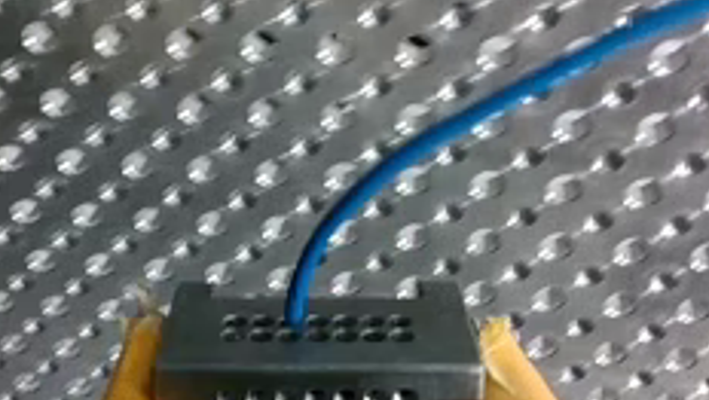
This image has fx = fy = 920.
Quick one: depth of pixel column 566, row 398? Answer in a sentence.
The camera sees pixel column 566, row 398 at a depth of 11.8 inches.
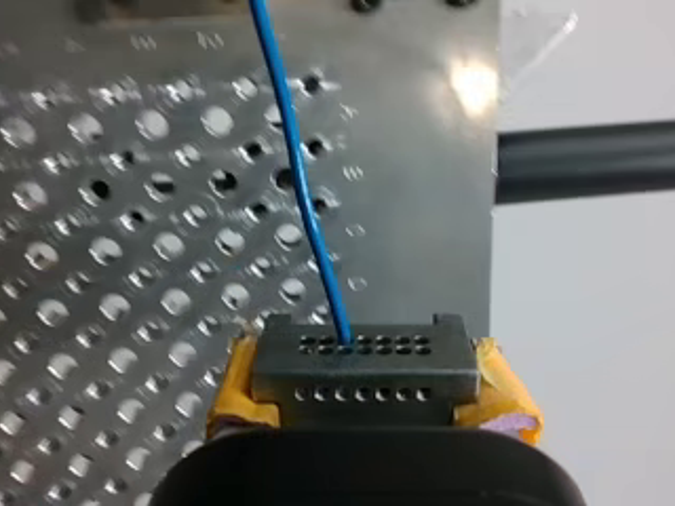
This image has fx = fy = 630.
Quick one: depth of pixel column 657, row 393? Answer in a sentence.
The camera sees pixel column 657, row 393 at a depth of 11.1 inches.
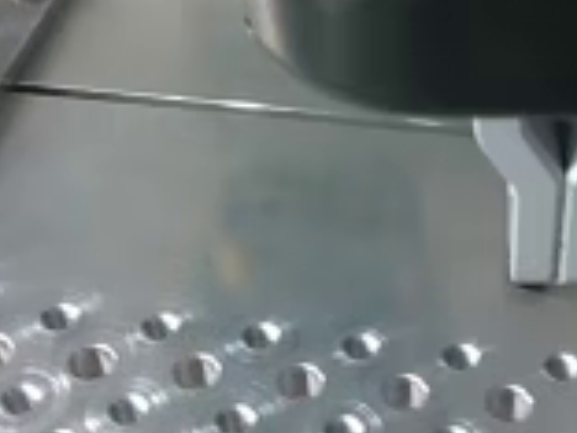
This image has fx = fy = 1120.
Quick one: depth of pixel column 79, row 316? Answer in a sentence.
The camera sees pixel column 79, row 316 at a depth of 9.2 inches.
